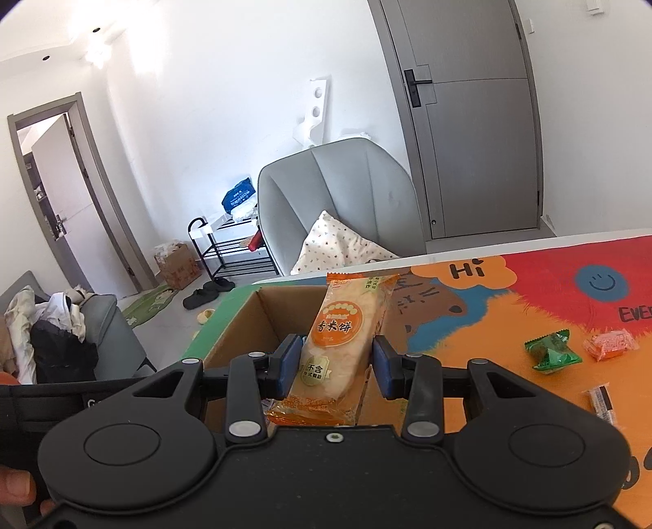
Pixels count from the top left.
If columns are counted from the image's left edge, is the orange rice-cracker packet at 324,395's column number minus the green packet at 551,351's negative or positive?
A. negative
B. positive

A.

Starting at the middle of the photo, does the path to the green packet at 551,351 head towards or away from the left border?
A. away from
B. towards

A.

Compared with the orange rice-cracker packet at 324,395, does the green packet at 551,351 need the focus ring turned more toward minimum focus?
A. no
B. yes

A.

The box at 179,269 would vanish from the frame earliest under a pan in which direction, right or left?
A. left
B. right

B.

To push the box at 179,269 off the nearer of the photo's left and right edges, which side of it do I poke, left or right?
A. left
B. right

B.

